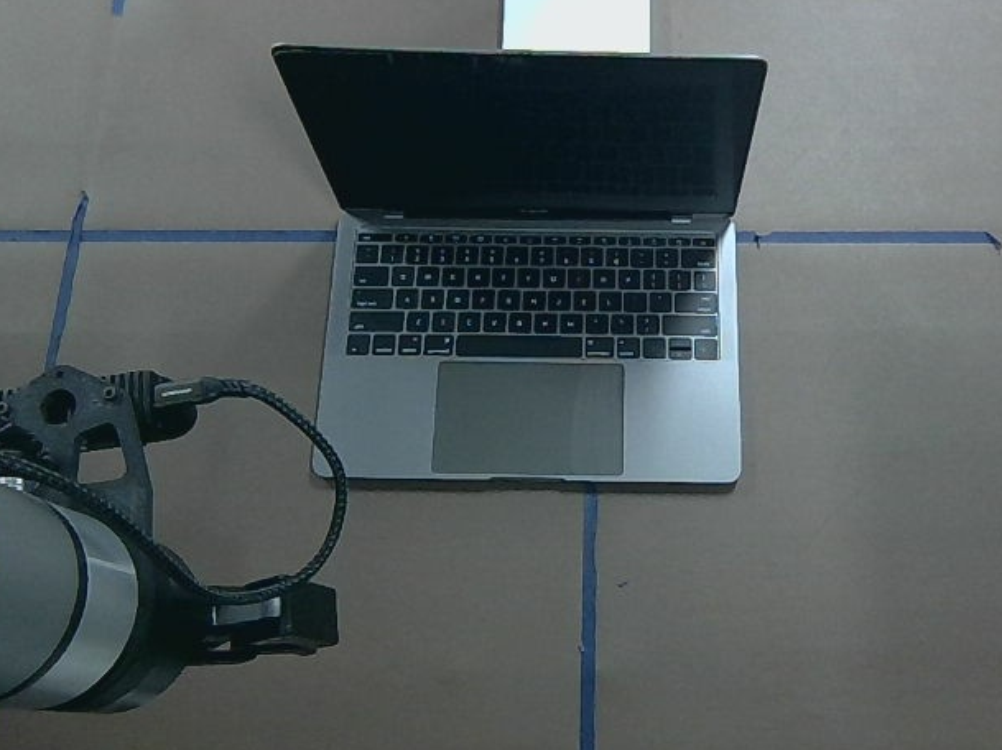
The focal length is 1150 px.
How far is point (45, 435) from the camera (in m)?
0.47
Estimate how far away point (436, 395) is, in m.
0.84
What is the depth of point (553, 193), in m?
0.90
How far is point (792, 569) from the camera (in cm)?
80.6
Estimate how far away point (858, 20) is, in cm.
97.3
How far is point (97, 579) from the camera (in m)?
0.41
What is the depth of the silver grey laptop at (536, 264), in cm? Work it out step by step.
Endpoints: (333, 264), (739, 264)
Actual span ≈ 31.3 cm
Span in the image = 739 − 333 = 406 px
Distance = focal length × actual span / span in the image = 1150 × 31.3 / 406 = 88.7 cm
